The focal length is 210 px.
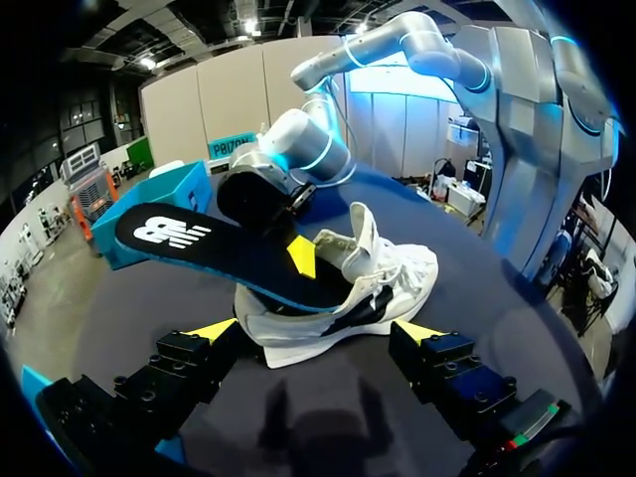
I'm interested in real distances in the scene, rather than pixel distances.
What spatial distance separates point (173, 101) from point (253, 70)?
1022 mm

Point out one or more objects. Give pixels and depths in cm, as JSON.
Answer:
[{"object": "shoe", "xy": [378, 288], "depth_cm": 21.9}]

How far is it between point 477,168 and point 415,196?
7.051 feet

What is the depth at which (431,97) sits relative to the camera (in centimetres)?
134.0

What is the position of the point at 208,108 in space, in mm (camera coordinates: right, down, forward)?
(-1207, -1510, 1766)

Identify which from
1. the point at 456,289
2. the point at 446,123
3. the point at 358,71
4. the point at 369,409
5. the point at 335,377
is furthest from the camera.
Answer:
the point at 446,123

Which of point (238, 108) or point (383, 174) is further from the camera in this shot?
point (238, 108)

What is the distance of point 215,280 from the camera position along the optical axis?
34.9 centimetres

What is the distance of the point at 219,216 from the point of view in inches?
21.78

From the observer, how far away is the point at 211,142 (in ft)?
4.899

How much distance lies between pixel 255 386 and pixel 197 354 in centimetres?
19.0

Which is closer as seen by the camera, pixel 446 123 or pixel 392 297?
pixel 392 297

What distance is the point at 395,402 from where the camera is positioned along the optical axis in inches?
6.73

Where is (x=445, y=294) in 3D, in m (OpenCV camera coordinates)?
(0.208, 0.082, 0.285)

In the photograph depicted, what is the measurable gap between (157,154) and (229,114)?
1080 mm

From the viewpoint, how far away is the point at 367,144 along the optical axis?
2.148 m

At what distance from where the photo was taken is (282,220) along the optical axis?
0.250 m

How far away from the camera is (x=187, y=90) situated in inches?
61.60
